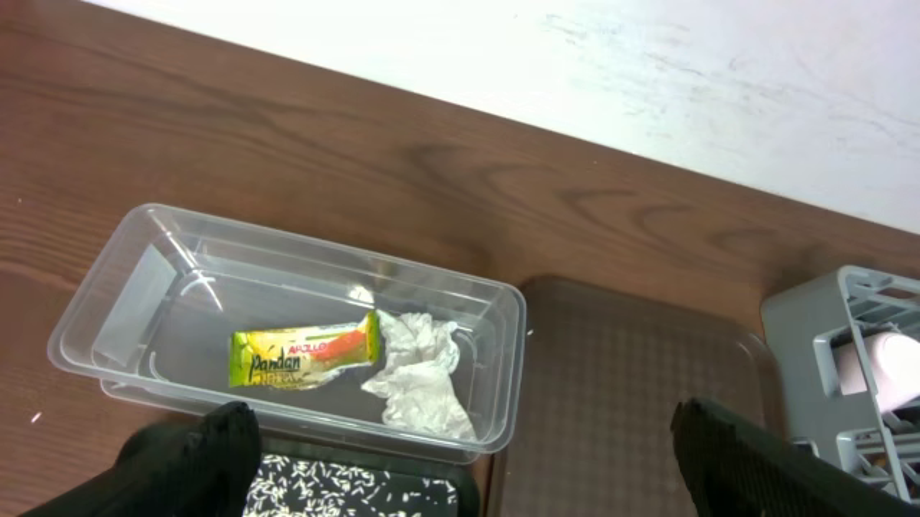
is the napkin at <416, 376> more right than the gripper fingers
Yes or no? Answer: No.
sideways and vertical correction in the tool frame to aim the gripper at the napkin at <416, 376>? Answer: Left: 4 cm / down: 20 cm.
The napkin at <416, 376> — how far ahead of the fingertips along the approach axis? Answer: Approximately 24 cm.
